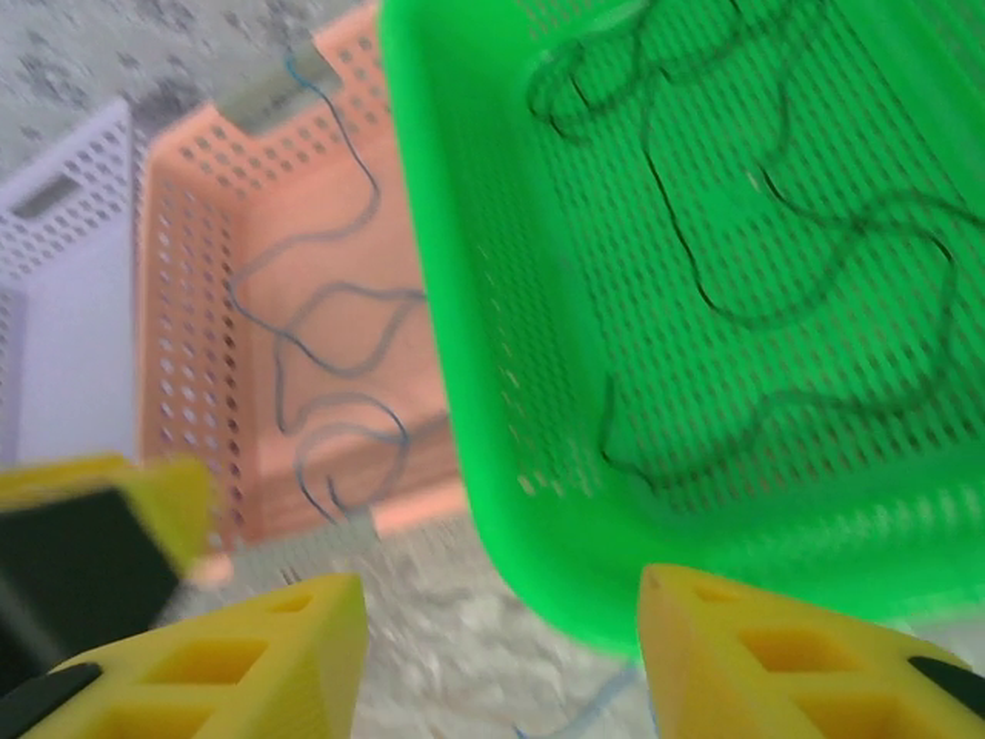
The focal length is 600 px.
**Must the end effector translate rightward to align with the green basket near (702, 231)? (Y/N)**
Y

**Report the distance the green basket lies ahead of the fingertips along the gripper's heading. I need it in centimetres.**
23

